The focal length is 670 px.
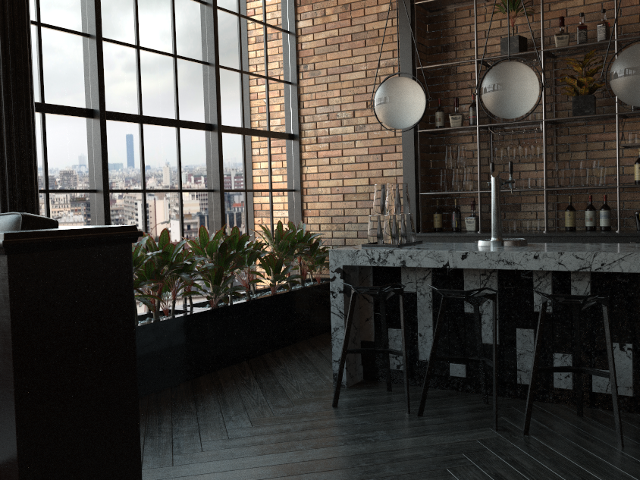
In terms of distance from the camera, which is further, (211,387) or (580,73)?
(580,73)

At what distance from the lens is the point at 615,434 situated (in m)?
3.35

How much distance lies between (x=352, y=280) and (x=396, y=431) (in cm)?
118

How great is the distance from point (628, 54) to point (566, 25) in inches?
93.5

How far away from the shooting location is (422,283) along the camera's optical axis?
4.25 metres

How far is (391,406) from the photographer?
3942mm

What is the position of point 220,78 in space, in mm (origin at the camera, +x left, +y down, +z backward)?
(865, -1403, -5834)

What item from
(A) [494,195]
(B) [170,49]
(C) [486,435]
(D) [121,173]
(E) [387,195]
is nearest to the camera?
(C) [486,435]

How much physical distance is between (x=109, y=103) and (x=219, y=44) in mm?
1387

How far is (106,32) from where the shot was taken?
480 centimetres

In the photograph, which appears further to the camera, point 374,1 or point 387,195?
point 374,1

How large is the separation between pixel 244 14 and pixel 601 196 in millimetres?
3536

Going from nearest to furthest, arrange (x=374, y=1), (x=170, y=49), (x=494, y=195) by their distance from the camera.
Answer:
(x=494, y=195) → (x=170, y=49) → (x=374, y=1)

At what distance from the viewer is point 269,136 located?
21.0ft

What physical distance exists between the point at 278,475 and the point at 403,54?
13.8 ft

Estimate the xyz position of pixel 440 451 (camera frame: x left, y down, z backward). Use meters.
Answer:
(-0.57, 1.01, -3.22)

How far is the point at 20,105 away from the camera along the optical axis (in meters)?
2.77

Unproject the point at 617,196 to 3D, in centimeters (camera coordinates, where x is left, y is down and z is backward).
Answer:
(-234, -34, -524)

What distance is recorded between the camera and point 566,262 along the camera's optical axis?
11.7 ft

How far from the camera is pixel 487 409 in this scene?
3817mm

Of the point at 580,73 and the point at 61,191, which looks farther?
the point at 580,73

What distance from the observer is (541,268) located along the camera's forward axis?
3.65 m

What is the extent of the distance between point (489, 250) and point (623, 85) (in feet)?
3.74
